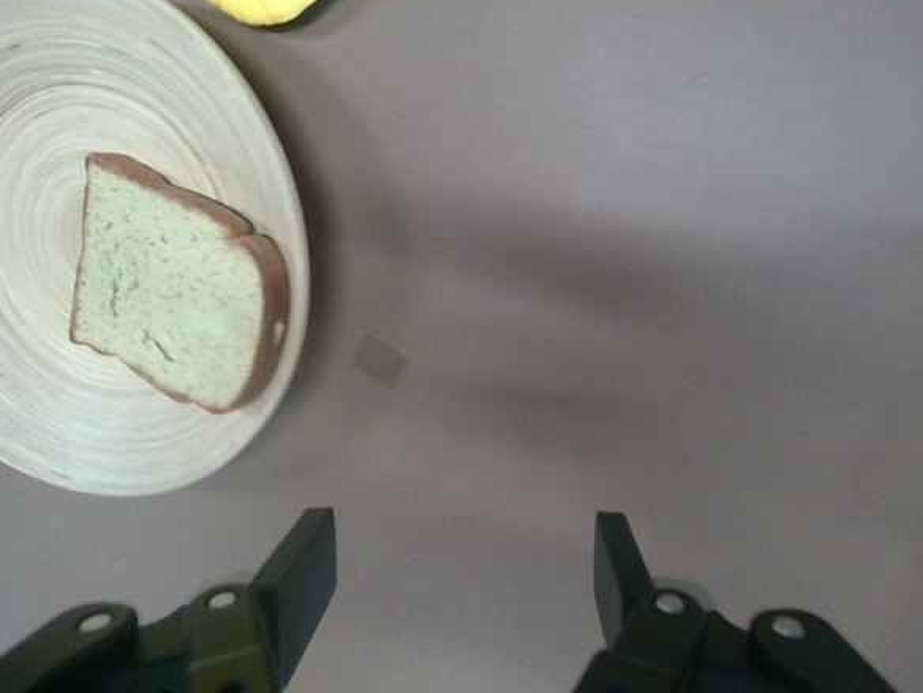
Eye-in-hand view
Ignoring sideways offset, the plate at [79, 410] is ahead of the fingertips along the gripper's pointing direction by 0.223 m.
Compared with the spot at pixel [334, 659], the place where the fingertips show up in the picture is higher.
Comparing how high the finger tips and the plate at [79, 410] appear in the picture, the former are lower.
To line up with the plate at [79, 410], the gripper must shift left.
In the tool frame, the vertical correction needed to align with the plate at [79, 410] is 0.026 m down.
